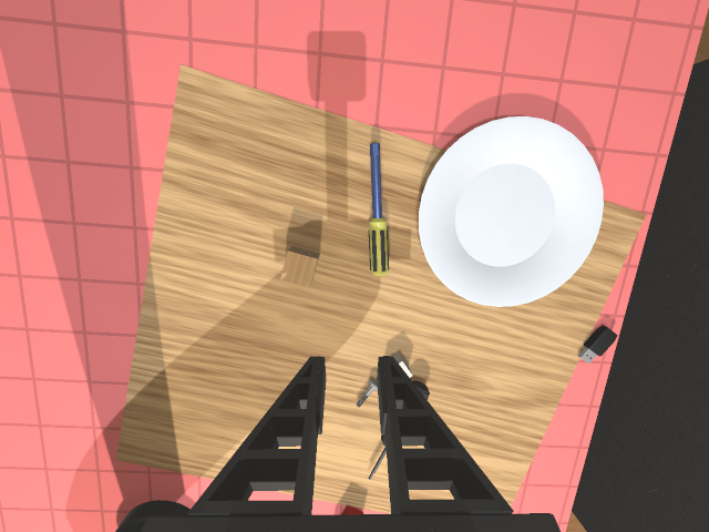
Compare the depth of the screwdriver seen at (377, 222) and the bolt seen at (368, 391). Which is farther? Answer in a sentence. Comparing the bolt seen at (368, 391) and the screwdriver seen at (377, 222), the more distant object is the bolt.
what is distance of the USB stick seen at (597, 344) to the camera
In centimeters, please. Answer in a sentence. From where the picture was taken, the USB stick seen at (597, 344) is about 30.9 cm away.
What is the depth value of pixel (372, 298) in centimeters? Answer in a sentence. The camera is separated from pixel (372, 298) by 29.9 cm.
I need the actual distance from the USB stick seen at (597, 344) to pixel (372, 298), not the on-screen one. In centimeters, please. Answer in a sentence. The Euclidean distance from the USB stick seen at (597, 344) to pixel (372, 298) measures 22.5 cm.
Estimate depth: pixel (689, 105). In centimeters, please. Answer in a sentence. Pixel (689, 105) appears at a camera distance of 53.5 cm.
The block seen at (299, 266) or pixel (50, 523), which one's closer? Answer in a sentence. From the camera's viewpoint, the closer of pixel (50, 523) and the block seen at (299, 266) is the block seen at (299, 266).
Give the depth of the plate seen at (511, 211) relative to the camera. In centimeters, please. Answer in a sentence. The plate seen at (511, 211) appears at a camera distance of 28.4 cm.
